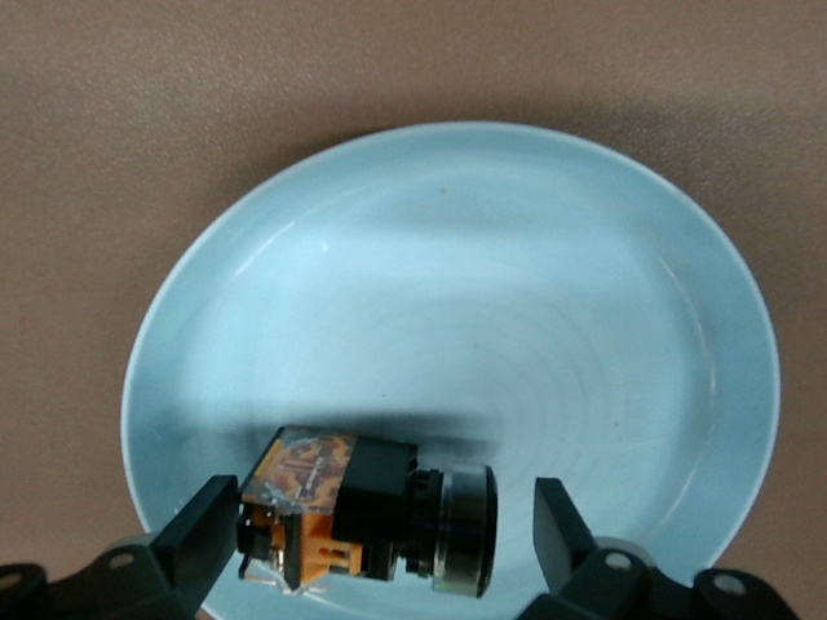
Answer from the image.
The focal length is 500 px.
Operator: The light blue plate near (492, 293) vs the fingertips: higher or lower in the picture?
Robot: In the picture, the light blue plate near (492, 293) appears higher than the fingertips.
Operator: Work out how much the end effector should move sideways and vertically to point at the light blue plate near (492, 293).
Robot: I'd say 0.032 m to the right and 0.070 m up.
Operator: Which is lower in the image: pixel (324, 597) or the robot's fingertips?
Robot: In the image, pixel (324, 597) appears lower than the robot's fingertips.
